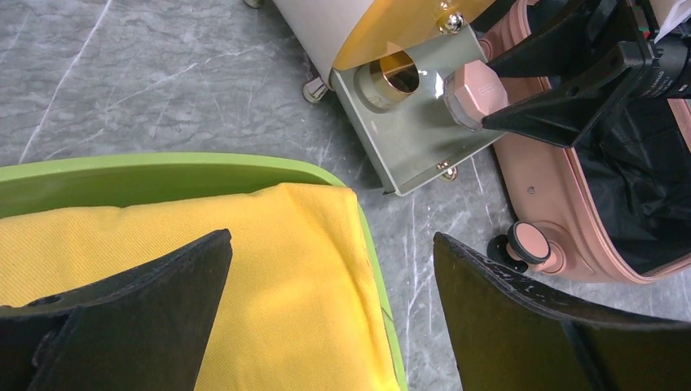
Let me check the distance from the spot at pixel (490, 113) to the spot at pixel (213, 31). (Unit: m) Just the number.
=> 0.288
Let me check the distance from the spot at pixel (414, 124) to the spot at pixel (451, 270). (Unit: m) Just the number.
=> 0.321
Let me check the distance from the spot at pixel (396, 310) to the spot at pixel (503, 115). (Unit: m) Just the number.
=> 0.219
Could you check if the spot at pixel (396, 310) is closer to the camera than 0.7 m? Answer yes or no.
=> yes
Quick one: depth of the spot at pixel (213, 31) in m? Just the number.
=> 0.357
